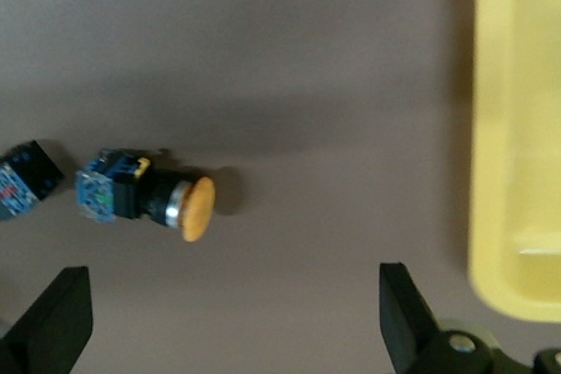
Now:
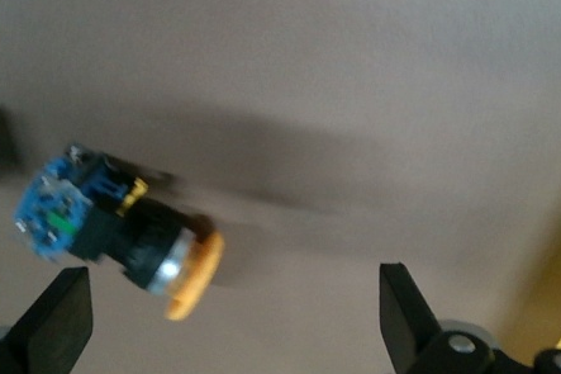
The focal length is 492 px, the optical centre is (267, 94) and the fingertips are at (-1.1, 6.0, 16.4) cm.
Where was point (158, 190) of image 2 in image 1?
[162, 161]
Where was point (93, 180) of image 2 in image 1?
[114, 167]
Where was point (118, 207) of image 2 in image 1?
[132, 178]
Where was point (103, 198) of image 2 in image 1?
[120, 176]
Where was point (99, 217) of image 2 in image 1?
[119, 188]
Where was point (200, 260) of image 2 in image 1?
[190, 197]
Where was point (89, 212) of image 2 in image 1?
[113, 186]
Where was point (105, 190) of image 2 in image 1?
[122, 171]
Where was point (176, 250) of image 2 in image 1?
[174, 195]
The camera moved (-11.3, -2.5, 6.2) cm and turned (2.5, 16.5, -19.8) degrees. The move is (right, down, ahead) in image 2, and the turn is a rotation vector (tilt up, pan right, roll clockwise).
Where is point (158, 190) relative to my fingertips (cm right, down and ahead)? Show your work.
Match in image 1: (162, 161)
Lens distortion: small
Without the rotation = (162, 161) rotated by (-2.5, -16.5, 19.8) degrees = (-22, 121)
Parallax in x = -22 - 158 = -180 px
Pixels from centre = -22 - 267 = -289 px
Depth = (focal length * move right - pixels from centre * move ahead) / parallax = (492 * (-11.3) - (-289) * 6.2) / (-180) = (-5559.6 - (-1791.8)) / (-180) = -3767.8 / (-180) = 20.9 cm
Right of the camera = (x - centre x) * depth / focal length = (158 - 267) * 20.9 / 492 = -4.6 cm
Down from the camera = (y - centre y) * depth / focal length = (190 - 94) * 20.9 / 492 = 4.1 cm
From the fingertips = (right, down, depth) - fingertips = (-4.6, 4.1, 20.9) - (-1.1, 6.0, 16.4) = (-3.5, -1.9, 4.5) cm
Is that point where the fingertips would close? no
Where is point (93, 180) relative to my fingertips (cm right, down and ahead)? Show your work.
Match in image 1: (114, 167)
Lens distortion: small
Without the rotation = (114, 167) rotated by (-2.5, -16.5, 19.8) degrees = (-84, 109)
Parallax in x = -84 - 93 = -177 px
Pixels from centre = -84 - 267 = -351 px
Depth = (focal length * move right - pixels from centre * move ahead) / parallax = (492 * (-11.3) - (-351) * 6.2) / (-177) = (-5559.6 - (-2176.2)) / (-177) = -3383.4 / (-177) = 19.1 cm
Right of the camera = (x - centre x) * depth / focal length = (93 - 267) * 19.1 / 492 = -6.8 cm
Down from the camera = (y - centre y) * depth / focal length = (180 - 94) * 19.1 / 492 = 3.3 cm
From the fingertips = (right, down, depth) - fingertips = (-6.8, 3.3, 19.1) - (-1.1, 6.0, 16.4) = (-5.7, -2.7, 2.7) cm
Is that point where the fingertips would close? no
